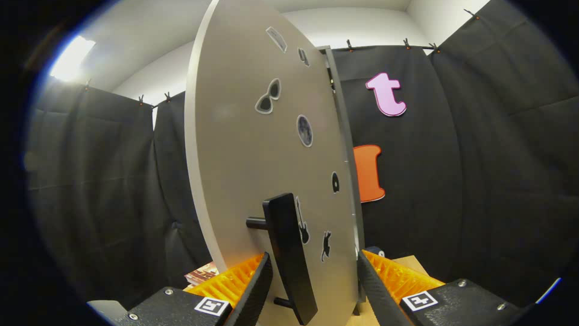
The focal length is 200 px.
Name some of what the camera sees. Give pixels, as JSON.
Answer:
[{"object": "door", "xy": [247, 147]}, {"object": "handle", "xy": [289, 256]}]

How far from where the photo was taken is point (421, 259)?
648 mm

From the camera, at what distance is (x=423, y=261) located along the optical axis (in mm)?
645

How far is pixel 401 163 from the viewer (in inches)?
27.76

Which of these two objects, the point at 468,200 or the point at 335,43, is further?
the point at 335,43

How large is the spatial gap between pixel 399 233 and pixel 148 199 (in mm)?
1326

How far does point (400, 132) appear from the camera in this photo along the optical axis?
71.1 centimetres

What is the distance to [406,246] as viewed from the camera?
2.225 ft

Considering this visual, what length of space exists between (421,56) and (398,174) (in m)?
0.698

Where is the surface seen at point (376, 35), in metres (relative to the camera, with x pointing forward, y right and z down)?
(0.872, 0.486, -0.909)

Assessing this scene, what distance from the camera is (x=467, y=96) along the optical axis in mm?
537

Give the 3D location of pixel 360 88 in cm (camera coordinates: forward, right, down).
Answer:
(76.5, 29.7, -37.8)

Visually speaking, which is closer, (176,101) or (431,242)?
(431,242)

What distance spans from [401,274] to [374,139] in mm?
741

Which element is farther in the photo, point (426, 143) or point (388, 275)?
point (426, 143)

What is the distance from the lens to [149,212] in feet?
2.984

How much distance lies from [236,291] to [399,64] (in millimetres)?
1031

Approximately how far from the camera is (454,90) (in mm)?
596
